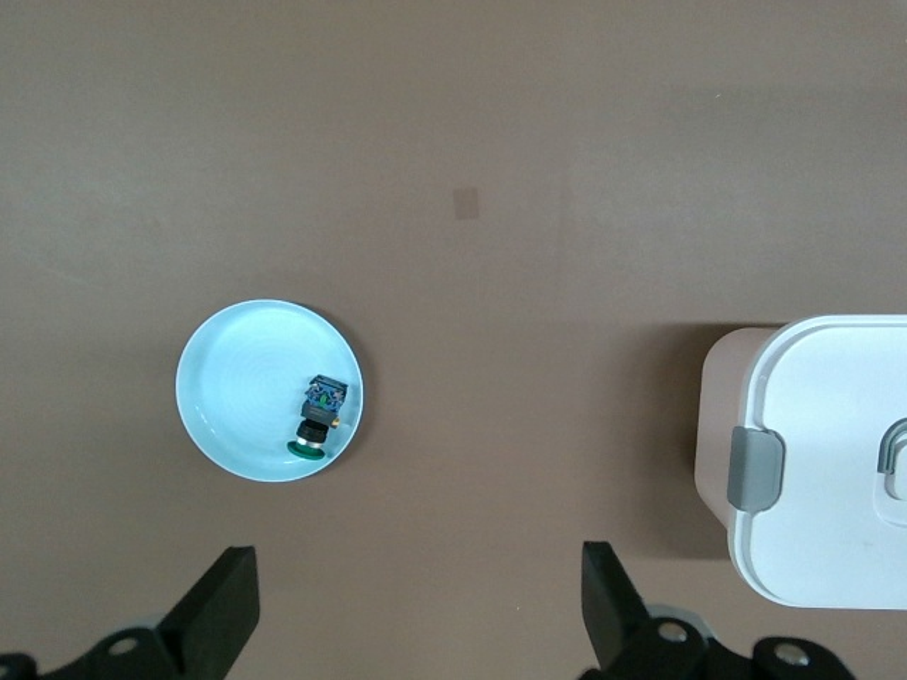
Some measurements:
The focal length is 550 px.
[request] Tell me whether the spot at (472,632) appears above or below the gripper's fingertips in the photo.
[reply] below
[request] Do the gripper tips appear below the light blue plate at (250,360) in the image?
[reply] yes
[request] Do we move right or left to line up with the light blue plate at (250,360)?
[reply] left
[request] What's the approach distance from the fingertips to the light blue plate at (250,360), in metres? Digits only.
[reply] 0.391
